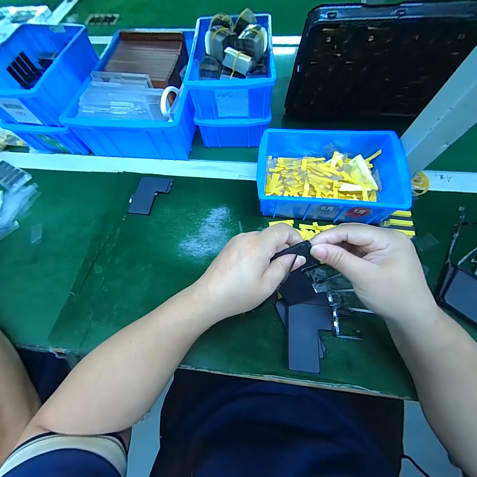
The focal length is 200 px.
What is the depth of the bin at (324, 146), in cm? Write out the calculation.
Endpoints: (256, 177), (411, 180)
Real span ≈ 24.6 cm
Apparent span = √((411 − 256)² + (180 − 177)²) = 155 px
Depth = focal length × real span / apparent span = 200 × 24.6 / 155 = 31.7 cm
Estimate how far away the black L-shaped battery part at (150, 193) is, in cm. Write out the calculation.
Endpoints: (128, 213), (172, 179)
Real span ≈ 9.8 cm
Apparent span = √((172 − 128)² + (213 − 179)²) = 56 px
Depth = focal length × real span / apparent span = 200 × 9.8 / 56 = 35.0 cm
